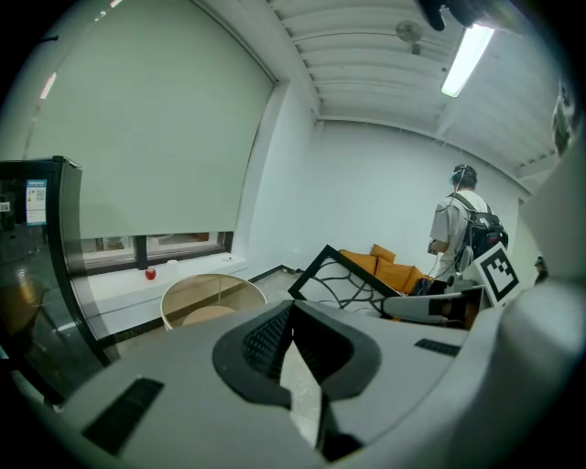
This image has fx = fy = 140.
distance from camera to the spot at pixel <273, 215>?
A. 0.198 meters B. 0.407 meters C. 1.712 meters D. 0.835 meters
C
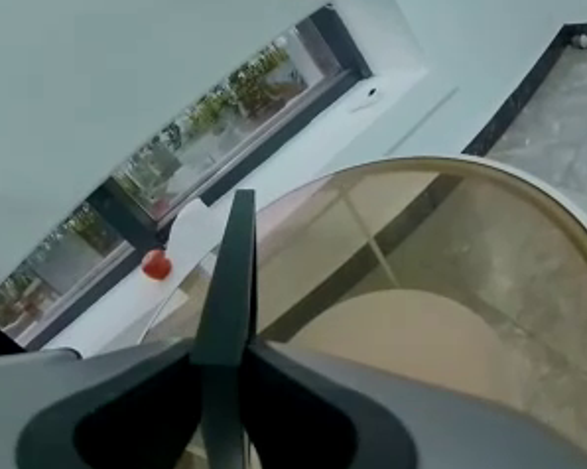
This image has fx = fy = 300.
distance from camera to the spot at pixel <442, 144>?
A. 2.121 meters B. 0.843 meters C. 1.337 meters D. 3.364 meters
B
